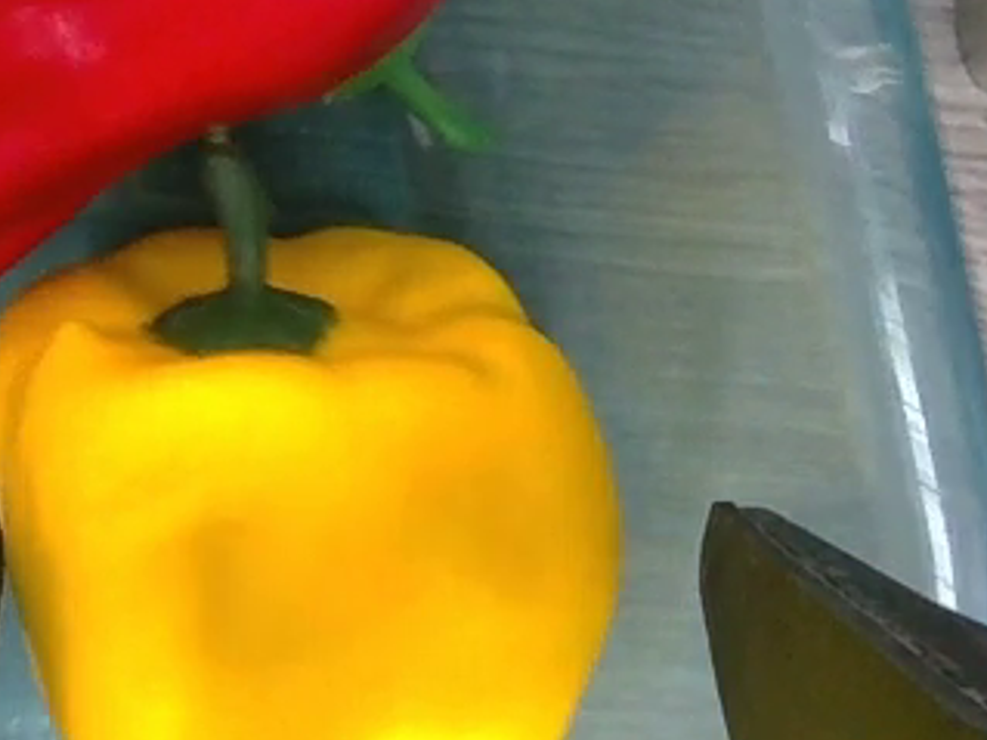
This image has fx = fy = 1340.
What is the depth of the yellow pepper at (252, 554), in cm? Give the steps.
Real size ≈ 6.6 cm
Opposite edges: (26, 624), (602, 446)
Size in pixels = sqrt((602 - 26)^2 + (624 - 446)^2) = 603 px
Depth = focal length * real size / size in pixels = 1340 * 6.6 / 603 = 14.7 cm
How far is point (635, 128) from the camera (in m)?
0.20
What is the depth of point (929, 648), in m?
0.10
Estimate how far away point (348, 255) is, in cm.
16.3
